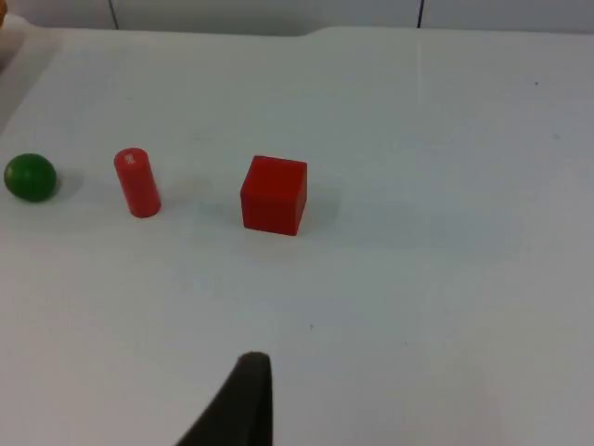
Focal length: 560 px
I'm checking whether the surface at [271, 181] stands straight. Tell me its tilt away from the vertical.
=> 88 degrees.
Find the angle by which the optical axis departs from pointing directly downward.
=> 42 degrees.
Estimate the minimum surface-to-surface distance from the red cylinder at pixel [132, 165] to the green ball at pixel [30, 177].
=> 72 mm.
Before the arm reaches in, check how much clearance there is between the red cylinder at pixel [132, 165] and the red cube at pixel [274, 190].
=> 81 mm.
